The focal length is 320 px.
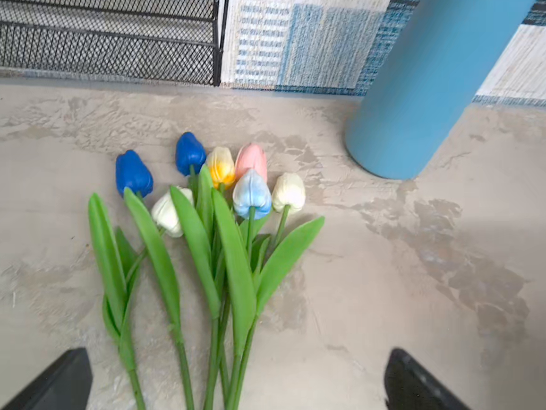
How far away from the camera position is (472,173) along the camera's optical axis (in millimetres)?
442

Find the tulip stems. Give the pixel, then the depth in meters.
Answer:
[215, 378], 0.229 meters

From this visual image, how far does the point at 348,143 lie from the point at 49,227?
0.337 m

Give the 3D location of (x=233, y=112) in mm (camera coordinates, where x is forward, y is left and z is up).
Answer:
(418, 57, 118)

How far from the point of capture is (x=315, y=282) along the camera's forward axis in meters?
0.303

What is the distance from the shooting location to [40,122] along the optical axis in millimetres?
339

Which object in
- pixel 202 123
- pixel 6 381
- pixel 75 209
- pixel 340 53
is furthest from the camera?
pixel 340 53

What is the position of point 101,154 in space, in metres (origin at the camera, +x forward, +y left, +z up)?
(0.331, 0.193, 0.053)

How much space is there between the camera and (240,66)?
1.495ft

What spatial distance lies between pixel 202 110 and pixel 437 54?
0.265 m

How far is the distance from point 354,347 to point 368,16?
39.3 centimetres

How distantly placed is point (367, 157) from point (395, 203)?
0.058 m

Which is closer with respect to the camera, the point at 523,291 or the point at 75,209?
the point at 75,209

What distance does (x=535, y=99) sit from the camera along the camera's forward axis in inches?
24.14

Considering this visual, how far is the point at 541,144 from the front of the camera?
1.689ft

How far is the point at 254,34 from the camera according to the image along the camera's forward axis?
0.425 meters

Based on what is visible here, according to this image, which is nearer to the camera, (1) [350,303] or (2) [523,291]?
(1) [350,303]

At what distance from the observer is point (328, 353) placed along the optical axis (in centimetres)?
27.0
